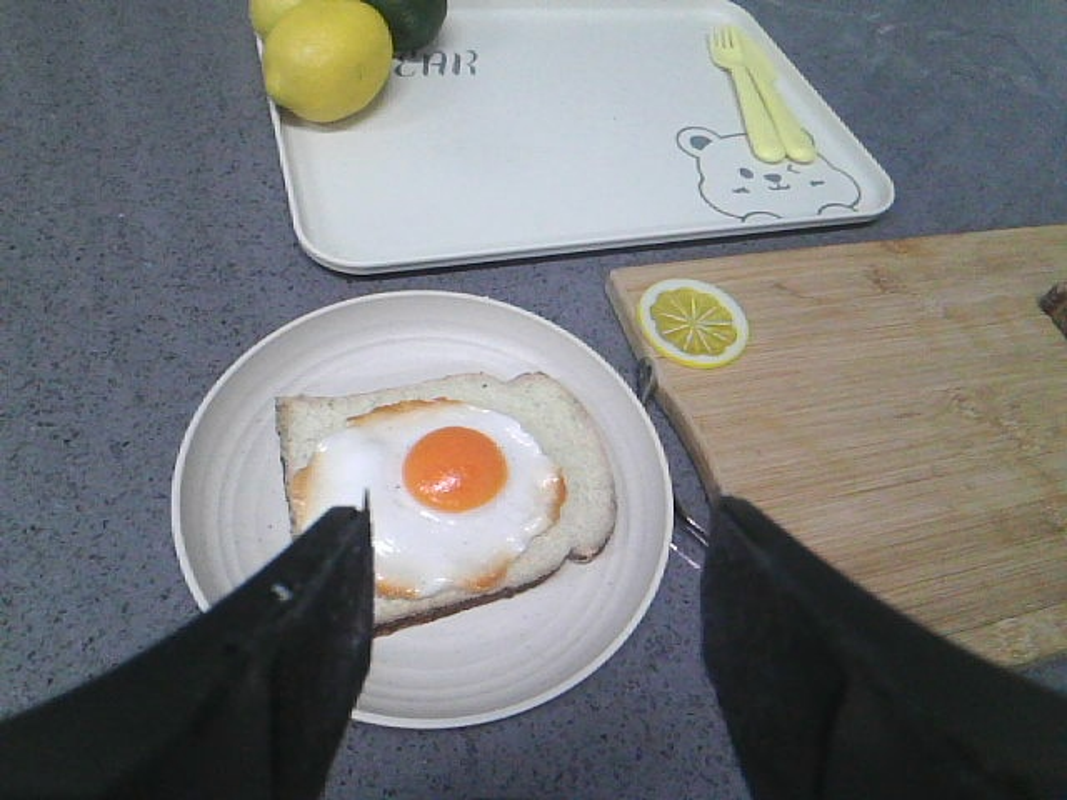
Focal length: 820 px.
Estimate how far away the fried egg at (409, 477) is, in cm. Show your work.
Real size ≈ 9.0 cm
Edge pixels: (347, 420), (507, 566)
Size in the image = √((507 − 347)² + (566 − 420)²) = 217 px
Depth = focal length × real size / size in the image = 820 × 9.0 / 217 = 34.0 cm
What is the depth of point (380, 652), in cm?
30.5
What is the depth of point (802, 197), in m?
0.531
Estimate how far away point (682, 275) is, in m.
0.449
